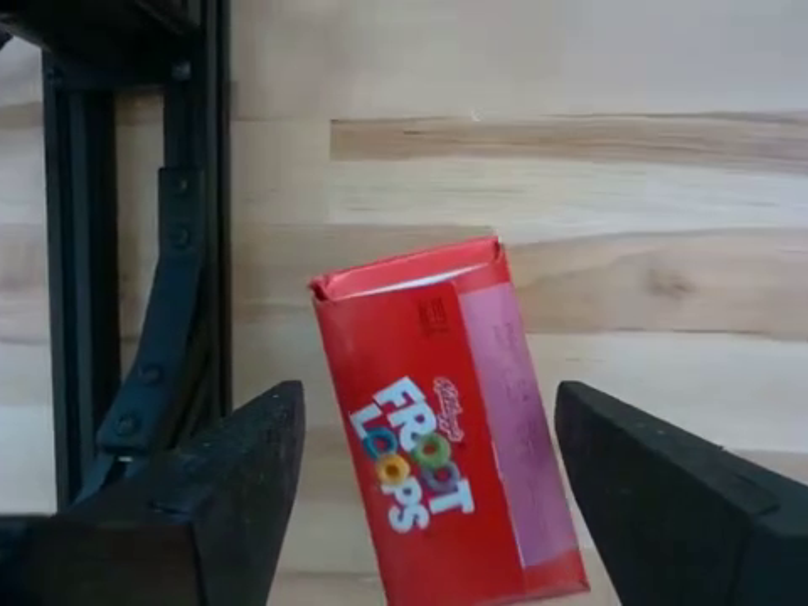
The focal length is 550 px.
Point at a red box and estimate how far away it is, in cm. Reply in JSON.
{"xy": [468, 515], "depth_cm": 10.9}
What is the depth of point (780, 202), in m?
0.208
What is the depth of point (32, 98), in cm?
23.5
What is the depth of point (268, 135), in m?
0.233
